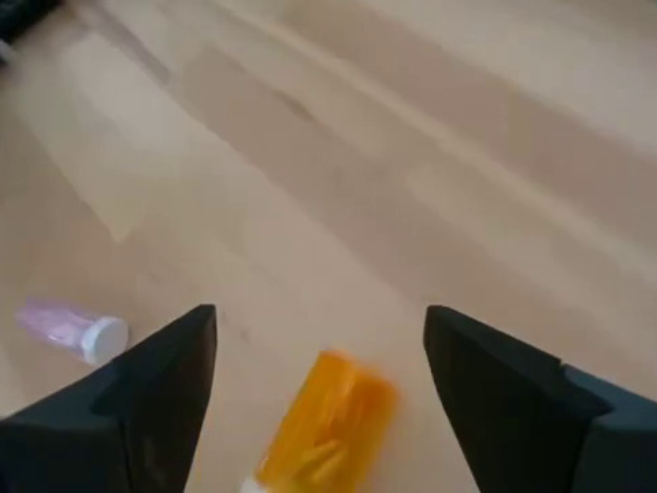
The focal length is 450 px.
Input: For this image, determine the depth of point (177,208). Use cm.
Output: about 27 cm
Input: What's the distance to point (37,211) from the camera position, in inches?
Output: about 11 in
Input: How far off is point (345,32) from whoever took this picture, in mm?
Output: about 303 mm
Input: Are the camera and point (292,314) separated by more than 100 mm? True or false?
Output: true
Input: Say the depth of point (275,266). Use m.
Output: about 0.24 m
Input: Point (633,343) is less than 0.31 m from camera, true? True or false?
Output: true
